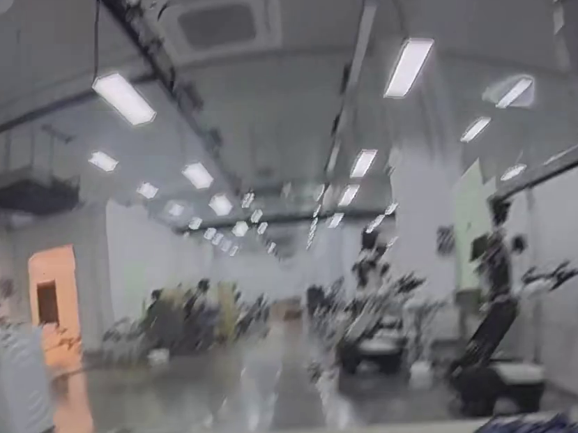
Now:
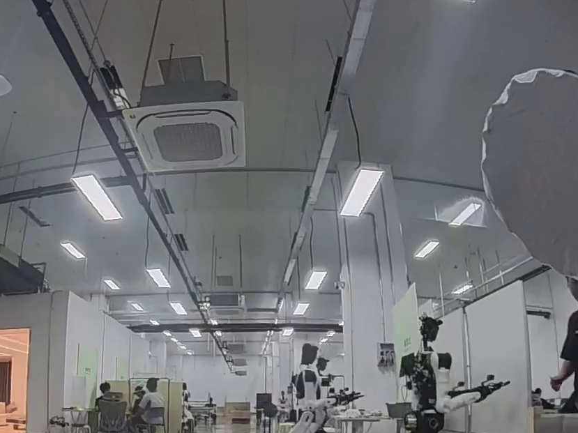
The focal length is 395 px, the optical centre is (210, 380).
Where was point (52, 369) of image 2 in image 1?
[99, 284]
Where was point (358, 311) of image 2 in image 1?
[411, 195]
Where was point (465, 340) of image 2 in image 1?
[532, 224]
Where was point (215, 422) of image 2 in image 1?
[268, 319]
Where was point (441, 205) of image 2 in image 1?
[488, 84]
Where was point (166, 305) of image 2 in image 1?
[208, 204]
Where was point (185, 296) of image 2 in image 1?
[226, 192]
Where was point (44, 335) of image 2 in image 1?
[87, 249]
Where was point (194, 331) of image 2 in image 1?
[239, 227]
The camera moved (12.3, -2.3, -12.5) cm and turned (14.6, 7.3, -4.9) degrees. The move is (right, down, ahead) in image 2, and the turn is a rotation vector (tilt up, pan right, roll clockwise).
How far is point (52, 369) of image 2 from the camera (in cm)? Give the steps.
Same point in image 1: (99, 284)
Lens distortion: too large to triangulate
Depth ≈ 731.4 cm
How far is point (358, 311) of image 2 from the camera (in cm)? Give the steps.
Same point in image 1: (411, 195)
Lens distortion: too large to triangulate
Depth ≈ 642.7 cm
